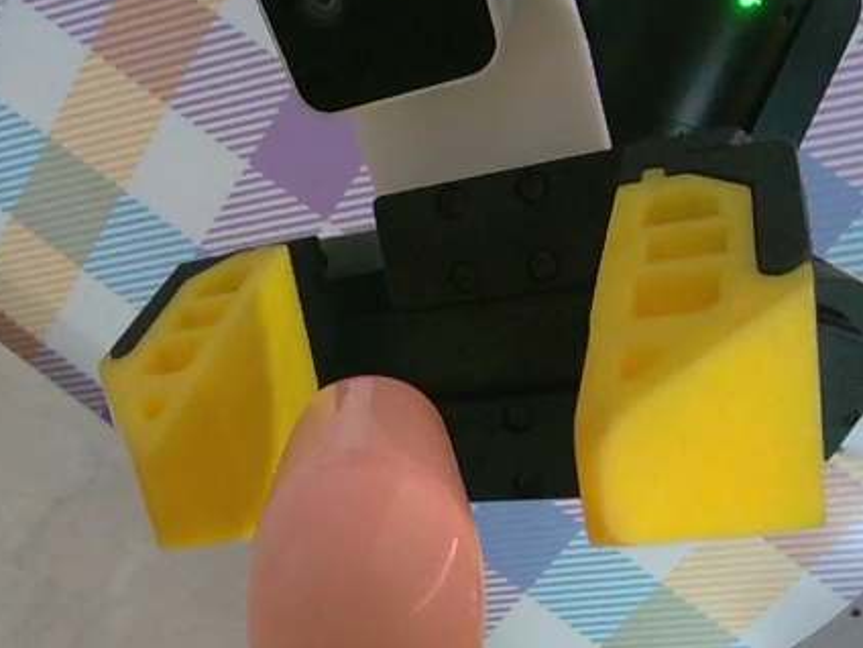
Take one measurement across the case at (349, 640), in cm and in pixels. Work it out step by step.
Physical size: about 2.0 cm
Opposite edges: (249, 640), (483, 640)
Apparent size = 483 - 249 = 234 px
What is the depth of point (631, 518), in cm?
8.5
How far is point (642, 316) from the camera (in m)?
0.096
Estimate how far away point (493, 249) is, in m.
0.158
